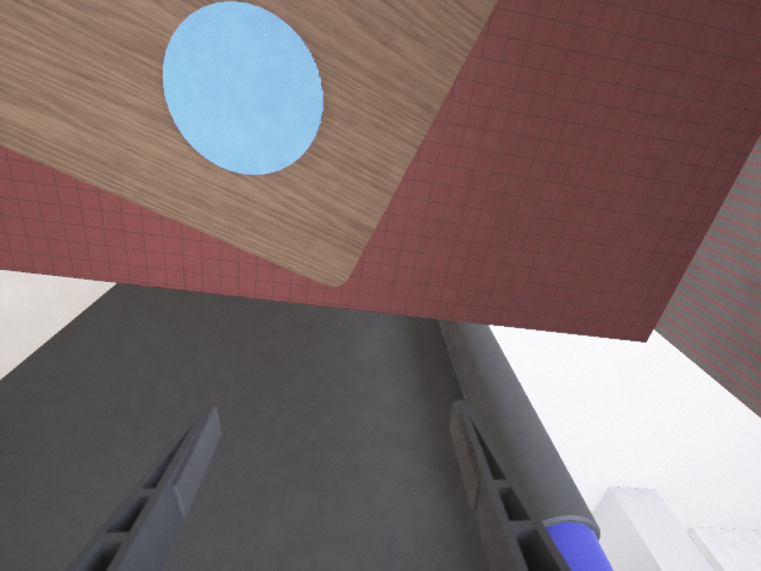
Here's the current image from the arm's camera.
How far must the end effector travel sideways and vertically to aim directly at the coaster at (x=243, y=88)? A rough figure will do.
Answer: I'd say 60 mm left and 91 mm up.
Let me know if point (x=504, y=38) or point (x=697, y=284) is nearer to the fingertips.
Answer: I'd say point (x=504, y=38).
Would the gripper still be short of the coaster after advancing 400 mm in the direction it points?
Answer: No.
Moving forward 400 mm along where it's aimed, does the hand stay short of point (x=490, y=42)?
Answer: No.
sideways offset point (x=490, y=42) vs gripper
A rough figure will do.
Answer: Approximately 83 mm right.
